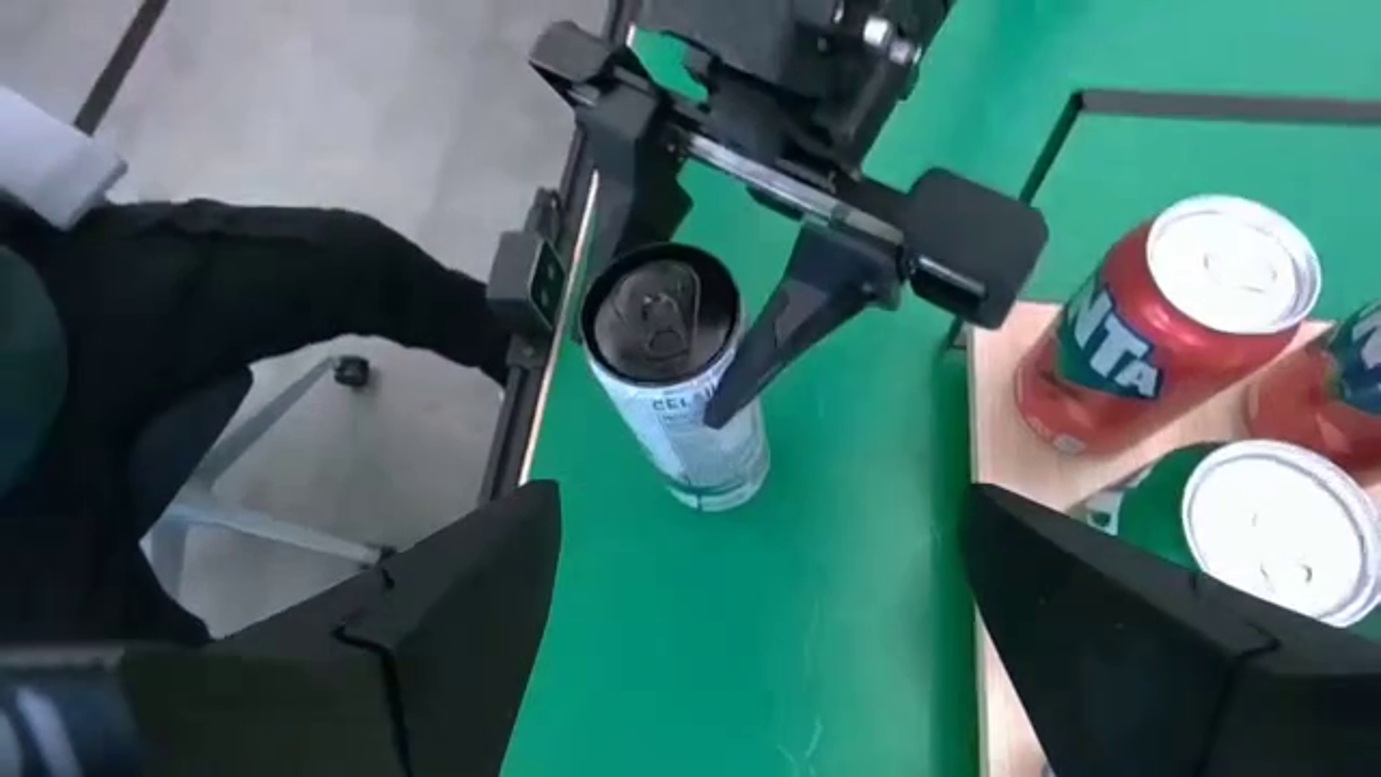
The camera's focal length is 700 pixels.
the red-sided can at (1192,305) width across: 0.066 metres.
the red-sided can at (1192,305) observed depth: 0.228 metres.
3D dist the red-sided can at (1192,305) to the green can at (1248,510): 0.069 metres.
